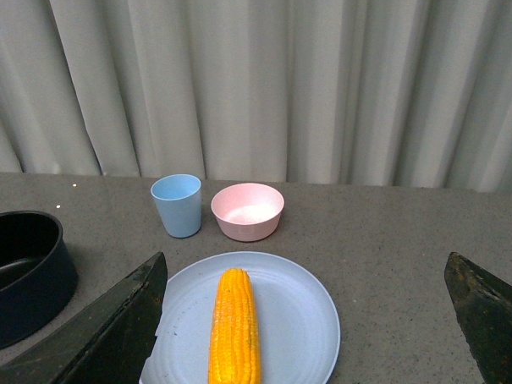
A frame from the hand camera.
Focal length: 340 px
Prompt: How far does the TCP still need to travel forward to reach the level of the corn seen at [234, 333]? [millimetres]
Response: Something like 143 millimetres.

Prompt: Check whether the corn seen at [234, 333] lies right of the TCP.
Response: No

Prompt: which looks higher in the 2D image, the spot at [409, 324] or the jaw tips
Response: In the 2D image, the jaw tips appear higher than the spot at [409, 324].

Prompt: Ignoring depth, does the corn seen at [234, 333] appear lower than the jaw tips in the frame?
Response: Yes.

